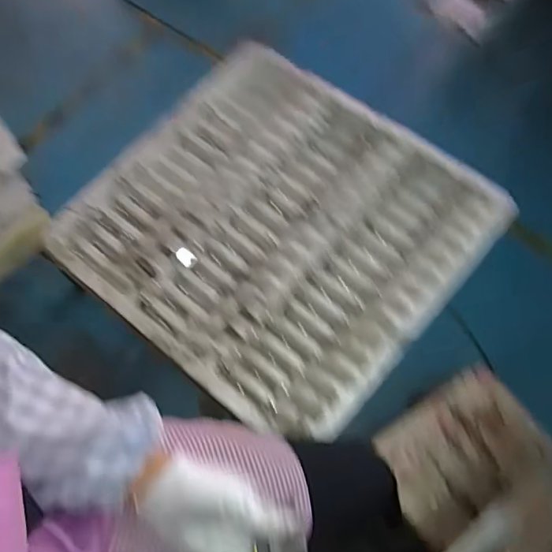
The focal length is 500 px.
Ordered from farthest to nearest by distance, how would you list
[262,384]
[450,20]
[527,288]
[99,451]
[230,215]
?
[450,20] → [527,288] → [230,215] → [262,384] → [99,451]

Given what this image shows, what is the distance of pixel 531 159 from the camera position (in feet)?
4.481

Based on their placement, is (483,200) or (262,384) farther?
(483,200)

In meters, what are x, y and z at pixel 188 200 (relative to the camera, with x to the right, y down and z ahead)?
(-0.155, -0.131, 0.893)

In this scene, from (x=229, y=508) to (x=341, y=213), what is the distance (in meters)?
0.568

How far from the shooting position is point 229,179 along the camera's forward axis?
88.1 cm

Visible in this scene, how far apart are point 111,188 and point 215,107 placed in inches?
10.09

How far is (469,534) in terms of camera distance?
0.426 meters

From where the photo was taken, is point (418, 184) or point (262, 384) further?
point (418, 184)

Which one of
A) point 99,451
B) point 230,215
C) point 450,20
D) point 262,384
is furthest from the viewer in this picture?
point 450,20

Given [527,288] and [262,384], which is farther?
[527,288]

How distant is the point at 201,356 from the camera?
736 millimetres

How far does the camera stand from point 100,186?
85.3cm

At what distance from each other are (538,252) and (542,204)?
12.5cm

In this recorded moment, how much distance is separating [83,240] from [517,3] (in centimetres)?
227.2

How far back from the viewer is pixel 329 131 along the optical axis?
37.03 inches

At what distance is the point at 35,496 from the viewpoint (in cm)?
36.3

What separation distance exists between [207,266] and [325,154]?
12.27 inches

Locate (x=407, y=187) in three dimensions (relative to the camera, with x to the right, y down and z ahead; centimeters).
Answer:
(21.2, -14.2, 86.6)

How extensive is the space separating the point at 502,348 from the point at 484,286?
0.561ft

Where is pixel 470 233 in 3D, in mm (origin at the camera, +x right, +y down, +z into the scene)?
(309, -66, 854)

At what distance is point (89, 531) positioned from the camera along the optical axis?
381 mm

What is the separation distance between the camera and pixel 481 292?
56.06 inches
